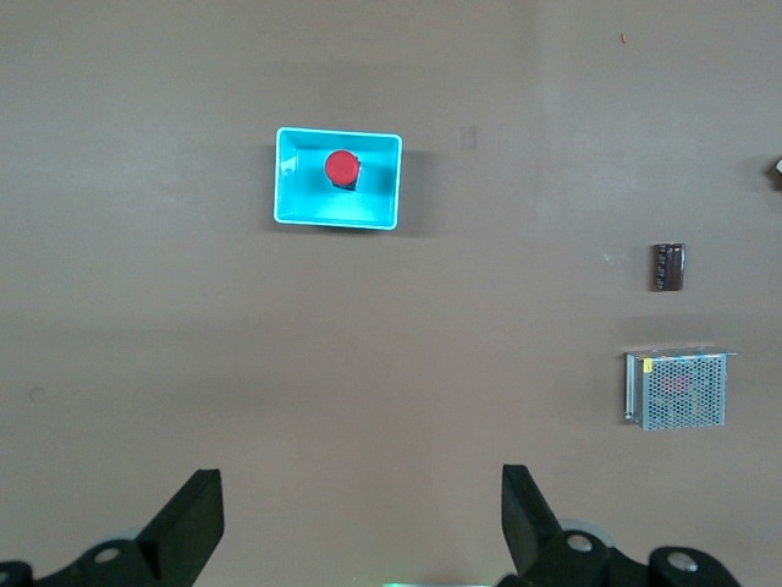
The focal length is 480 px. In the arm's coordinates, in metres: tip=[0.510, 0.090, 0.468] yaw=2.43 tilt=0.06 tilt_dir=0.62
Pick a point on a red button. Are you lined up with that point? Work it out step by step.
Red button: pixel (341, 164)
Spot straight below the gripper: (392, 293)
Error right in the image ~ -0.053 m
Error up in the image ~ 0.158 m
Image right, in the arm's axes = (cos(yaw), sin(yaw)) = (cos(2.43), sin(2.43)) = (-0.757, 0.653)
Image up, in the arm's axes = (-sin(yaw), cos(yaw)) = (-0.653, -0.757)
Move = error right * image right + error up * image up = -0.053 * (-0.757, 0.653) + 0.158 * (-0.653, -0.757) = (-0.063, -0.154) m
New position = tip + move = (0.510, 0.090) + (-0.063, -0.154) = (0.447, -0.064) m
Distance to move = sqrt((-0.063)**2 + (-0.154)**2) = 0.166 m
Lined up (within 0.02 m)? 0.166 >= 0.02, so no
